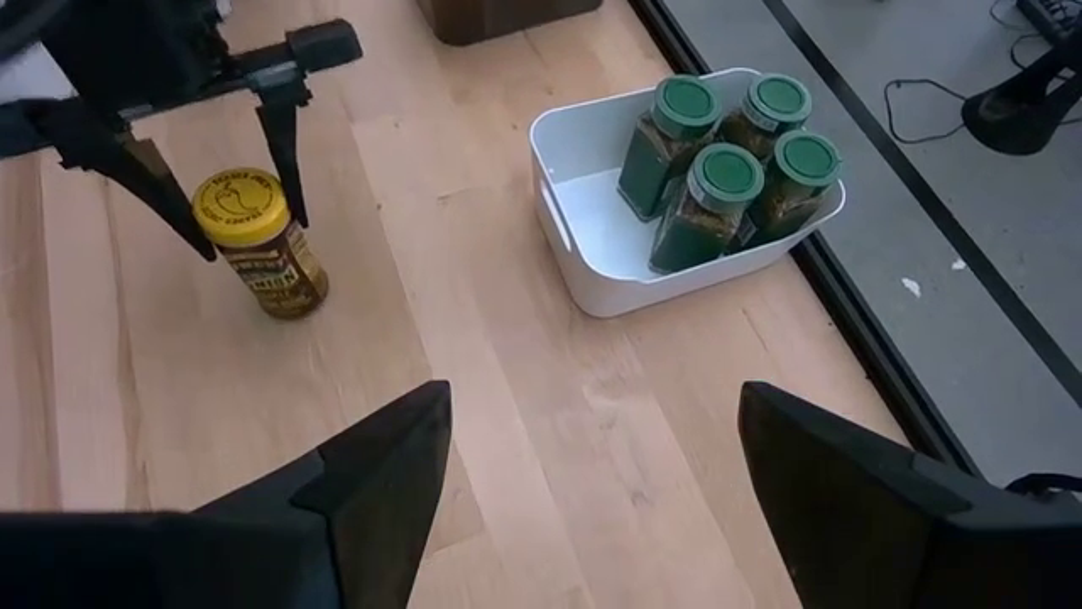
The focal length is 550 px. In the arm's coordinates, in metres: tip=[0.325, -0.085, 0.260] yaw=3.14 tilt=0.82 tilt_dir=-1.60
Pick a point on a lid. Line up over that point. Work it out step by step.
Lid: pixel (685, 112)
Going straight down, the gripper lands at: (545, 523)
Error right in the image ~ 0.086 m
Error up in the image ~ 0.237 m
Image right, in the arm's axes = (cos(yaw), sin(yaw)) = (cos(3.14), sin(3.14)) = (-1.000, 0.002)
Image up, in the arm's axes = (-sin(yaw), cos(yaw)) = (-0.002, -1.000)
Move = error right * image right + error up * image up = 0.086 * (-1.000, 0.002) + 0.237 * (-0.002, -1.000) = (-0.086, -0.237) m
Goal = tip + move = (0.325, -0.085) + (-0.086, -0.237) = (0.239, -0.322) m
Length of the move = sqrt((-0.086)**2 + (-0.237)**2) = 0.252 m
Lined up already (within 0.02 m)? 0.252 >= 0.02, so no
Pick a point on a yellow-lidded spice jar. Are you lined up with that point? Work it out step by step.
Yellow-lidded spice jar: pixel (245, 220)
Going straight down, the gripper lands at: (545, 523)
Error right in the image ~ -0.167 m
Error up in the image ~ 0.142 m
Image right, in the arm's axes = (cos(yaw), sin(yaw)) = (cos(3.14), sin(3.14)) = (-1.000, 0.002)
Image up, in the arm's axes = (-sin(yaw), cos(yaw)) = (-0.002, -1.000)
Move = error right * image right + error up * image up = -0.167 * (-1.000, 0.002) + 0.142 * (-0.002, -1.000) = (0.167, -0.142) m
Goal = tip + move = (0.325, -0.085) + (0.167, -0.142) = (0.492, -0.227) m
Length of the move = sqrt(0.167**2 + (-0.142)**2) = 0.219 m
Lined up (within 0.02 m)? 0.219 >= 0.02, so no
